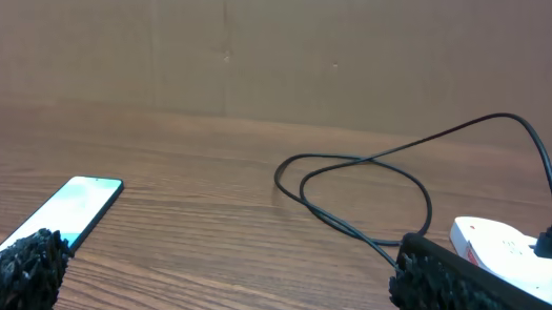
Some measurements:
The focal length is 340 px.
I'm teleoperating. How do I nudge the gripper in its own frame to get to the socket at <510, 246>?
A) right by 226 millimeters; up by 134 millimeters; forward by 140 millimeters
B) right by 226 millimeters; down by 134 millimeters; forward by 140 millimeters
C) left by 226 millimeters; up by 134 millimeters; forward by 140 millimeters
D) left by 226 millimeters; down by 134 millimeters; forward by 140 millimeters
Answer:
B) right by 226 millimeters; down by 134 millimeters; forward by 140 millimeters
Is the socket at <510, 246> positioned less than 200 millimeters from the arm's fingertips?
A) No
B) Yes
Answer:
A) No
